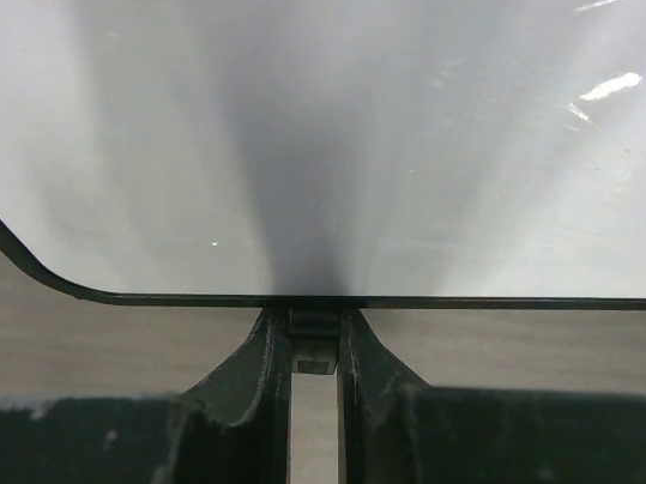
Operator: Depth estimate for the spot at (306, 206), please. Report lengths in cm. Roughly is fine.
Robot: 9 cm
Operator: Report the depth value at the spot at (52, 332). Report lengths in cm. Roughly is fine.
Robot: 15 cm
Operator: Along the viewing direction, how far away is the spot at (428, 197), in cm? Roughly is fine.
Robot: 10 cm
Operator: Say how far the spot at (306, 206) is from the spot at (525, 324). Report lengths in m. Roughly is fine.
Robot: 0.10 m
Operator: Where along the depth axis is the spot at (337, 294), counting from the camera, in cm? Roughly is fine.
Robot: 12 cm
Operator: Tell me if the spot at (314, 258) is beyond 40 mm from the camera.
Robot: Yep
